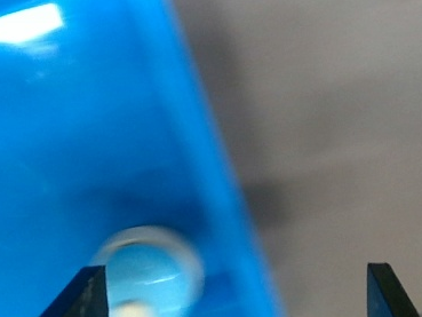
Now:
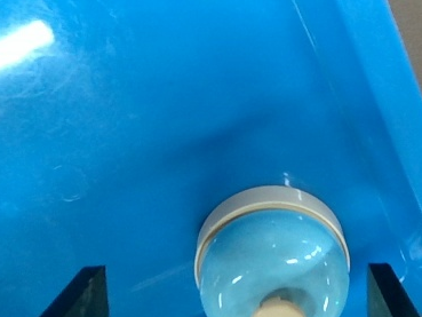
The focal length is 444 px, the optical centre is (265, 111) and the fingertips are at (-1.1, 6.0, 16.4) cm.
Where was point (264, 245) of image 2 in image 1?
[136, 267]
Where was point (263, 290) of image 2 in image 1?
[129, 296]
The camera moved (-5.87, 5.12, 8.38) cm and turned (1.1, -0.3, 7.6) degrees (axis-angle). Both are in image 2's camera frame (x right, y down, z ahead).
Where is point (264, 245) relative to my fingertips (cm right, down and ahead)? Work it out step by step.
Same point in image 1: (136, 267)
Lens distortion: small
Without the rotation = (136, 267) rotated by (-1.1, 0.3, -7.6) degrees = (160, 292)
Disparity in x = 160 − 264 = -104 px
Pixels from centre = 160 − 265 = -105 px
Depth = (focal length × move right − pixels from centre × move ahead) / disparity = (444 × (-5.87) − (-105) × 8.38) / (-104) = (-2606.28 − (-879.9)) / (-104) = -1726.38 / (-104) = 16.6 cm
Right of the camera = (x − centre x) × depth / focal length = (264 − 265) × 16.6 / 444 = 0.0 cm
Down from the camera = (y − centre y) × depth / focal length = (245 − 111) × 16.6 / 444 = 5.0 cm
From the fingertips = (right, down, depth) − fingertips = (0.0, 5.0, 16.6) − (-1.1, 6.0, 16.4) = (1.1, -1.0, 0.2) cm
Between the fingers? yes
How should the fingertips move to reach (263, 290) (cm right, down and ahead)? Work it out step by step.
Same point in image 1: (129, 296)
Lens distortion: small
Without the rotation = (129, 296) rotated by (-1.1, 0.3, -7.6) degrees = (157, 322)
Disparity in x = 157 − 263 = -106 px
Pixels from centre = 157 − 265 = -108 px
Depth = (focal length × move right − pixels from centre × move ahead) / disparity = (444 × (-5.87) − (-108) × 8.38) / (-106) = (-2606.28 − (-905.04)) / (-106) = -1701.24 / (-106) = 16.0 cm
Right of the camera = (x − centre x) × depth / focal length = (263 − 265) × 16.0 / 444 = -0.1 cm
Down from the camera = (y − centre y) × depth / focal length = (290 − 111) × 16.0 / 444 = 6.5 cm
From the fingertips = (right, down, depth) − fingertips = (-0.1, 6.5, 16.0) − (-1.1, 6.0, 16.4) = (1.0, 0.5, -0.4) cm
Between the fingers? yes
